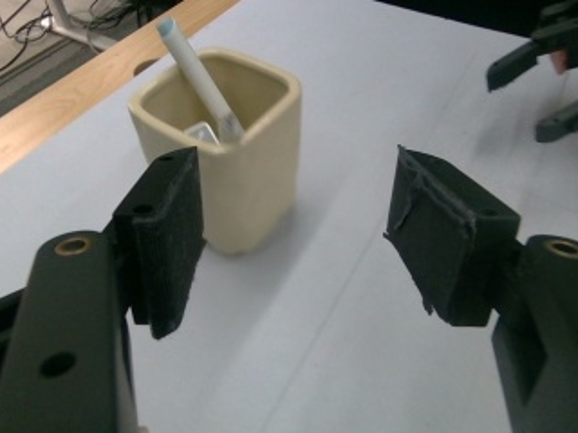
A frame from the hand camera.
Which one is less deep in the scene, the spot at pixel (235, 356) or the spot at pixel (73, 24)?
Comparing the spot at pixel (235, 356) and the spot at pixel (73, 24), the smaller distance from the camera belongs to the spot at pixel (235, 356).
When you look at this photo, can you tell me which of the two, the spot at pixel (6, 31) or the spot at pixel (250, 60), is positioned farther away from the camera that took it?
In terms of distance to the camera, between the spot at pixel (6, 31) and the spot at pixel (250, 60) the larger belongs to the spot at pixel (6, 31).
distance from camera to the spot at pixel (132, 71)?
In this image, the depth of the spot at pixel (132, 71) is roughly 0.449 m.
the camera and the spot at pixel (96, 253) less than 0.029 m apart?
no
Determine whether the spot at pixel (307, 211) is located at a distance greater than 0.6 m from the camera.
no
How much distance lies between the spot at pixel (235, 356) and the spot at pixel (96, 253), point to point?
The segment joining the spot at pixel (235, 356) and the spot at pixel (96, 253) has a length of 0.185 m.
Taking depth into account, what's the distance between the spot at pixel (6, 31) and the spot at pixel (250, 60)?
The Euclidean distance from the spot at pixel (6, 31) to the spot at pixel (250, 60) measures 1.917 m.
